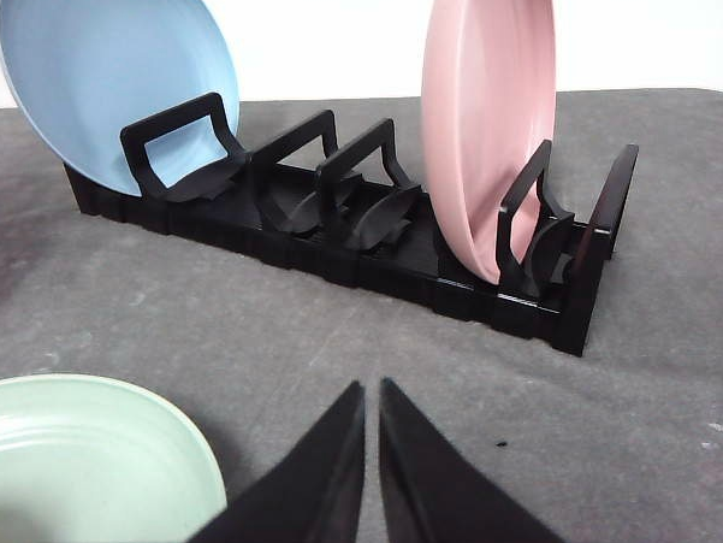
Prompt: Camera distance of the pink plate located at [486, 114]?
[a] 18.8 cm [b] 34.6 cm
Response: b

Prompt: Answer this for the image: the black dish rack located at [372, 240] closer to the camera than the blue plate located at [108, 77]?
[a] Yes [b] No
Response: a

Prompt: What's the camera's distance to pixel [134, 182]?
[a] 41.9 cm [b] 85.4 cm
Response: a

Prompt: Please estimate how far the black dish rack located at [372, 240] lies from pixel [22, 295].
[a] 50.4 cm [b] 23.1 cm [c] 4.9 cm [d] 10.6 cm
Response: b

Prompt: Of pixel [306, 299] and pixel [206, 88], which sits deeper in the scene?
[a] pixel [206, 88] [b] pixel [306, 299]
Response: a

